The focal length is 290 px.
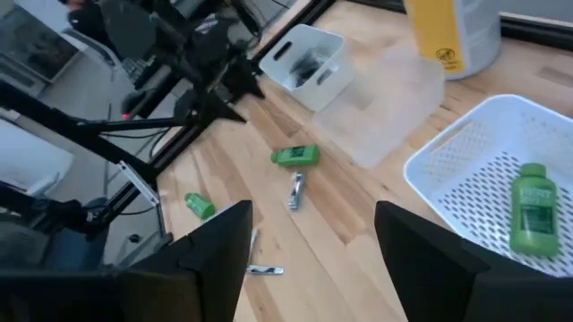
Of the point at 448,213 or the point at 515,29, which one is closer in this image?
the point at 448,213

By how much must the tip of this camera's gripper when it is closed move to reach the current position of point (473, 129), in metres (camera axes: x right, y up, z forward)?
(0.211, 0.058, 0.230)

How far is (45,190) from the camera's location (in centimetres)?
173.7

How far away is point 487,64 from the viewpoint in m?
0.435

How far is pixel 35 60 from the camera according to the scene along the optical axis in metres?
4.176

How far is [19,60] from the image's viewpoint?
4079 millimetres

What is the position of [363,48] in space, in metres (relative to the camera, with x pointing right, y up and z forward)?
(0.169, 0.248, 0.625)

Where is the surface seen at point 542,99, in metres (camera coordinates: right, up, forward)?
(0.336, 0.083, 0.375)

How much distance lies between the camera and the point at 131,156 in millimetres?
795

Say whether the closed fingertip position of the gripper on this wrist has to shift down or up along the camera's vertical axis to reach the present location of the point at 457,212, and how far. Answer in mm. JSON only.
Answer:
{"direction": "down", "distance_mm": 43}

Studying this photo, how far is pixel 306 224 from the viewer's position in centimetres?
47.9

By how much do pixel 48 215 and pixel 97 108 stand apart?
3.453m

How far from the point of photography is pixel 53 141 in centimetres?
434.3

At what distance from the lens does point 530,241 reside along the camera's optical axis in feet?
0.941

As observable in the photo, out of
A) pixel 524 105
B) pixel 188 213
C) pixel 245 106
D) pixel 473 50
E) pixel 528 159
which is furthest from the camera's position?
pixel 245 106

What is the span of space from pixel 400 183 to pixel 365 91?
0.705 feet

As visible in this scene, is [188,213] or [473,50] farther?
[188,213]

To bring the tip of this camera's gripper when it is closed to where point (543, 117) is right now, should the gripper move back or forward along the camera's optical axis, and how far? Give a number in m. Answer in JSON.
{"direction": "forward", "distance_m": 0.179}

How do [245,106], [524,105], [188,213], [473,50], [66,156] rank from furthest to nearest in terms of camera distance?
[66,156] → [245,106] → [188,213] → [473,50] → [524,105]

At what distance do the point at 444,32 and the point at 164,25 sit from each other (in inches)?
15.16

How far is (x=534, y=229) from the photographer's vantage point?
28.9cm

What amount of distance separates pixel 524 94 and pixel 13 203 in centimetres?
108.6

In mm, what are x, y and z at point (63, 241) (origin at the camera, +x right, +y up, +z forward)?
(-1382, -485, 1775)

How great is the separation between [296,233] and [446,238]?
0.420 metres

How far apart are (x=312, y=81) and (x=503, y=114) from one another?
1.015 ft

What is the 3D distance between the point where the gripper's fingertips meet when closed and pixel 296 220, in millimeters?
394

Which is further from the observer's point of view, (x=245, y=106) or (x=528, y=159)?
(x=245, y=106)
